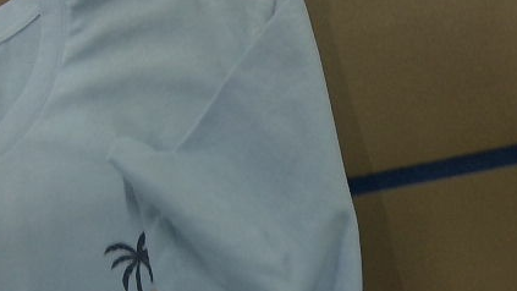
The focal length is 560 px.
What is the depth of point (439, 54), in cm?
30.3
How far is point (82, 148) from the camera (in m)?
0.350
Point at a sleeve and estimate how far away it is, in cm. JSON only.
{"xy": [247, 213], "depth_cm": 31.4}
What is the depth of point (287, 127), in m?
0.311
